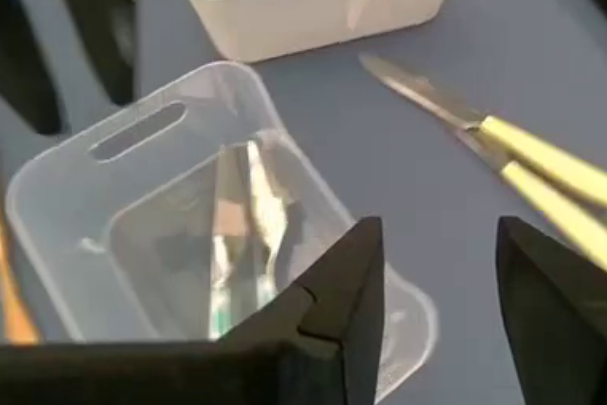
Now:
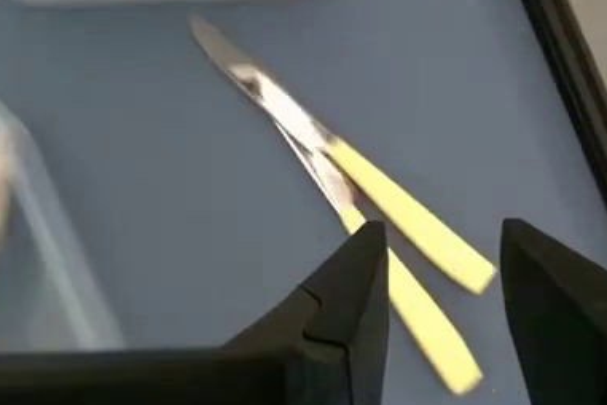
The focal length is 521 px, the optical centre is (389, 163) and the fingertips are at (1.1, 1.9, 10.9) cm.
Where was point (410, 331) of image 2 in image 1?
[576, 242]
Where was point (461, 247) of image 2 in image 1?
[600, 179]
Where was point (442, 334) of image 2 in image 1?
[600, 240]
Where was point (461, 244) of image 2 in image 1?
[598, 173]
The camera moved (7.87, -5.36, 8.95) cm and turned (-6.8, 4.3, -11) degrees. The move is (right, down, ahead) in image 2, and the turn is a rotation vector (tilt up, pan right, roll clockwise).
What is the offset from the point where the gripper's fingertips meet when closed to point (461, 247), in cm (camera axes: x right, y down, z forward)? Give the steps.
In image 1: (600, 179)
Lens distortion: small
With the camera's turn undone = (600, 179) rotated by (6.8, -4.3, 11) degrees = (555, 153)
Shift in x = 555 - 461 = 94 px
Pixels from centre = 555 - 389 = 166 px
Depth = (focal length × move right - pixels from centre × move ahead) / shift = (521 × 7.87 - 166 × 8.95) / 94 = (4100.27 - 1485.7) / 94 = 2614.57 / 94 = 27.8 cm
Right of the camera = (x - centre x) × depth / focal length = (461 - 389) × 27.8 / 521 = 3.8 cm
Down from the camera = (y - centre y) × depth / focal length = (247 - 163) × 27.8 / 521 = 4.5 cm
From the fingertips = (right, down, depth) - fingertips = (3.8, 4.5, 27.8) - (1.1, 1.9, 10.9) = (2.7, 2.6, 16.9) cm
Between the fingers? no
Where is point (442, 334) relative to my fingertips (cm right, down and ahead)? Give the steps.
In image 1: (600, 240)
Lens distortion: small
With the camera's turn undone = (600, 240) rotated by (6.8, -4.3, 11) degrees = (541, 210)
Shift in y = 210 - 334 = -124 px
Pixels from centre = 210 - 163 = 47 px
Depth = (focal length × move down - pixels from centre × move ahead) / shift = (521 × (-5.36) - 47 × 8.95) / (-124) = (-2792.56 - 420.65) / (-124) = -3213.21 / (-124) = 25.9 cm
Right of the camera = (x - centre x) × depth / focal length = (442 - 389) × 25.9 / 521 = 2.6 cm
Down from the camera = (y - centre y) × depth / focal length = (334 - 163) × 25.9 / 521 = 8.5 cm
From the fingertips = (right, down, depth) - fingertips = (2.6, 8.5, 25.9) - (1.1, 1.9, 10.9) = (1.5, 6.6, 15.0) cm
Between the fingers? no
